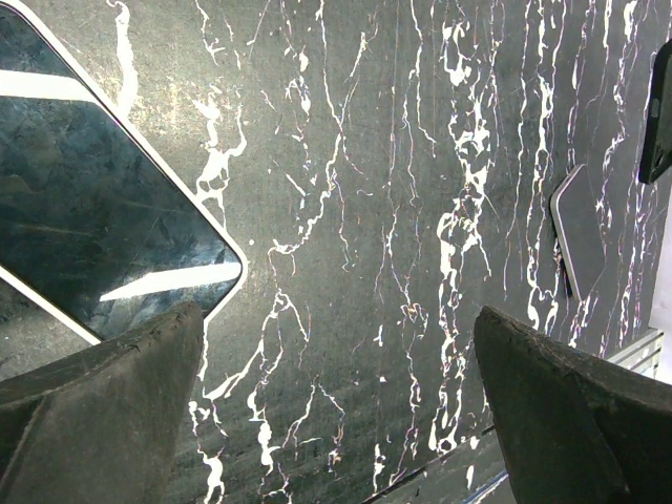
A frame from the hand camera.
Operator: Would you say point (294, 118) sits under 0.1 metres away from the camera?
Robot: no
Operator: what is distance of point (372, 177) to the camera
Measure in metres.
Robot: approx. 0.290 metres
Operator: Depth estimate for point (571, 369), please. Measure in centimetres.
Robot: approx. 8.7 centimetres
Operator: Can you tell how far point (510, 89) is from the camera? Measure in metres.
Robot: approx. 0.369 metres
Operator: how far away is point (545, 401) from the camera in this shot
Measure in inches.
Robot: approx. 3.7 inches
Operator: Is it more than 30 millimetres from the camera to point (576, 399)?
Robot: yes
